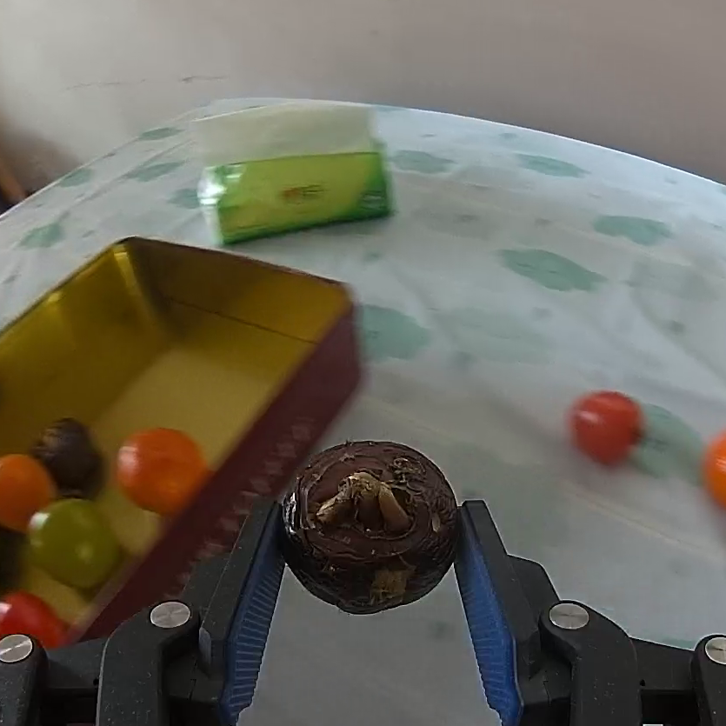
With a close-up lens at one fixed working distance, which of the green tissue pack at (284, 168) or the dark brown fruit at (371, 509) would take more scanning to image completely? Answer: the green tissue pack
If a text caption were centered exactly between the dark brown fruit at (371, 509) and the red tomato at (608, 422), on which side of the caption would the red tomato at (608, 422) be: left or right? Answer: right
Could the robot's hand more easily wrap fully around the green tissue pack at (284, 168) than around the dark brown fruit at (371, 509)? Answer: no
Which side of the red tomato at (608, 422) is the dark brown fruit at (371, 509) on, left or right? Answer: left
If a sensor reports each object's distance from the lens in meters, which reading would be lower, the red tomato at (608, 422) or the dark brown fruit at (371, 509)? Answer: the dark brown fruit
